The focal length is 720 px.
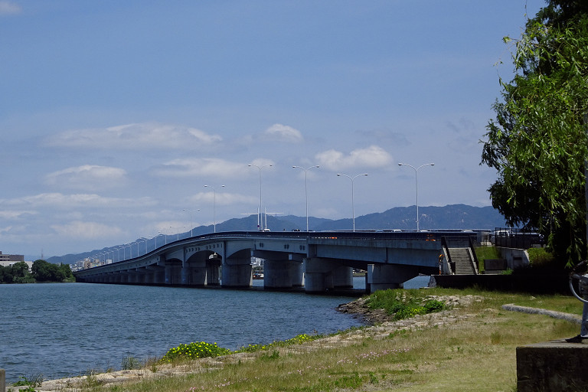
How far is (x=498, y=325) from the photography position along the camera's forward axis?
29438 millimetres

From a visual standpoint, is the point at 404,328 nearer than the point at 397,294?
Yes

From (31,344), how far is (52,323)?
18.9 meters

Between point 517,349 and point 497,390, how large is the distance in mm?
1555

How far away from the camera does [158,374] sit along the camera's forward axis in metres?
21.8

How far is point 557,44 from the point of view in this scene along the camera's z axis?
23.8 m

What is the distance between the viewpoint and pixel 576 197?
19.0 m

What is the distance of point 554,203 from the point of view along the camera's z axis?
1742cm

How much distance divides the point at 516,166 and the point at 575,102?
2.31 metres

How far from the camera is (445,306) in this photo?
4506 cm

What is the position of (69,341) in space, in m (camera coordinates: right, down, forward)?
(-14.81, 9.56, 47.53)

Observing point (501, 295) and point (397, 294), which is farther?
point (397, 294)

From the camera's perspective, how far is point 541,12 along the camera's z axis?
48.8m

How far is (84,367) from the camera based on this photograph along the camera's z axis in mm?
33531

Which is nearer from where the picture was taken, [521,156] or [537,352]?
[537,352]

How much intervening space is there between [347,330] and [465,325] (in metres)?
8.90

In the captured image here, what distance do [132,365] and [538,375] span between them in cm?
1748

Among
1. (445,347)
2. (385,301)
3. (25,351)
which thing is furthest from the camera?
(385,301)

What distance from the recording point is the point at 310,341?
30.1 metres

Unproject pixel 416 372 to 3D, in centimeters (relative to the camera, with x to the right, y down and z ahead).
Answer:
(311, 446, 1825)

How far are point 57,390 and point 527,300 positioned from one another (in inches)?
1183

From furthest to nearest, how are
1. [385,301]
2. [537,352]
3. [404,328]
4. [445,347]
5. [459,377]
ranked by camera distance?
[385,301], [404,328], [445,347], [459,377], [537,352]

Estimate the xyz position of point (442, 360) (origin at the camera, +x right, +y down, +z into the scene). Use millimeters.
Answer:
(4104, 4549, 19984)
